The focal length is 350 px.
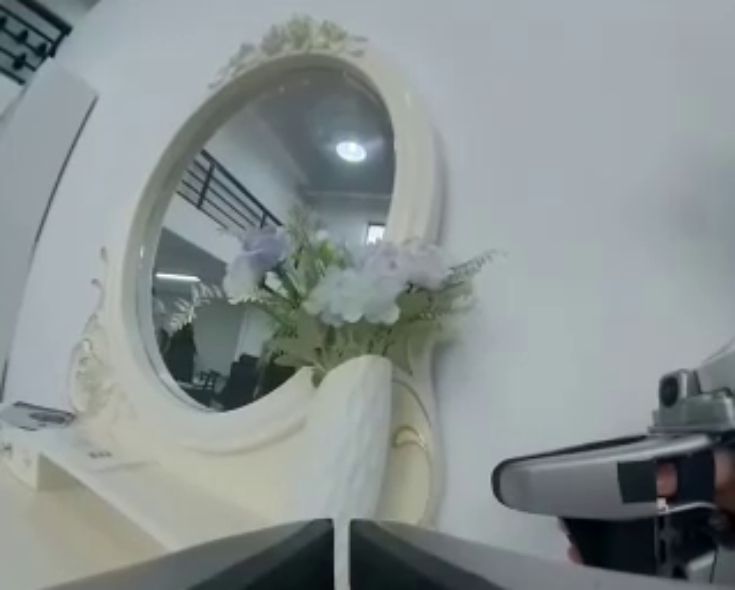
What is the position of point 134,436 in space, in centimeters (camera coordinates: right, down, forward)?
(-35.5, 20.7, 43.4)

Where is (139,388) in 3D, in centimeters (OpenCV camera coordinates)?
(-33.8, 13.0, 44.0)

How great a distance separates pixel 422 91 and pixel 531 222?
284mm

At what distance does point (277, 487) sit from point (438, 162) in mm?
440

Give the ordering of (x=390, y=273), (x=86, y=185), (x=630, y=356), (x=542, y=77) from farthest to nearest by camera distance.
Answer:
(x=86, y=185)
(x=542, y=77)
(x=630, y=356)
(x=390, y=273)

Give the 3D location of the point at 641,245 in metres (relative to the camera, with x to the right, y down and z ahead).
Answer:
(0.324, -0.068, 0.362)

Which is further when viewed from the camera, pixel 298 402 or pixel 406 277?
pixel 298 402

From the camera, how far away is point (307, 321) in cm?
26.0

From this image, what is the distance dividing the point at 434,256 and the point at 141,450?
1.612ft

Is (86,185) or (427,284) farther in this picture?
(86,185)

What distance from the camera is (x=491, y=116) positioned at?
47.7 centimetres

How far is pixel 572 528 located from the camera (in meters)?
0.15

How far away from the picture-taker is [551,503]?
0.14m

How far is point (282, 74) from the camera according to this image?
0.57m

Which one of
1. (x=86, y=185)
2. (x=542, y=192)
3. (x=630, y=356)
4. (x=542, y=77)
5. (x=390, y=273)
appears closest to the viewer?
(x=390, y=273)

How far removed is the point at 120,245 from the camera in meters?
0.53

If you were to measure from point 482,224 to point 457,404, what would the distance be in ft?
0.73

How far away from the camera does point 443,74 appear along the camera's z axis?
528 mm

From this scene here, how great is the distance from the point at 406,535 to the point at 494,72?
621mm

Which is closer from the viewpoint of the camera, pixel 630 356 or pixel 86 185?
pixel 630 356

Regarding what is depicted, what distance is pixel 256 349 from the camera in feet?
1.48

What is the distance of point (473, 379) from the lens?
1.232ft

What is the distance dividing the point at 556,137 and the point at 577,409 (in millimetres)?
352
